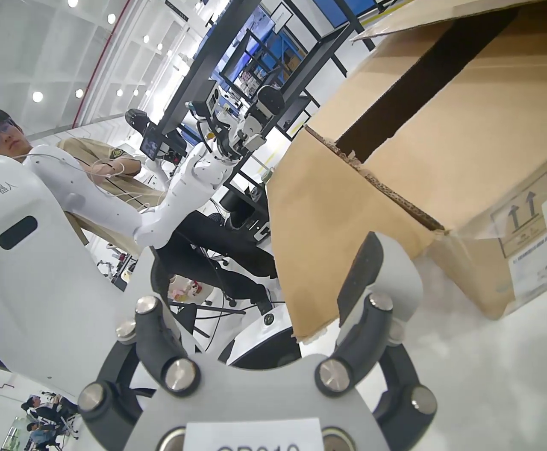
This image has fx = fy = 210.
Camera-to-pixel <409, 308> range? [mm] Reply in plain English.
I'd estimate 73 mm.
Camera distance of pixel <457, 227>? [mm] Reply in plain English.
99 mm or so.
Would you say pixel <322, 133> sits under 130 mm away from the camera? Write 1 for yes and 0 for no.
0
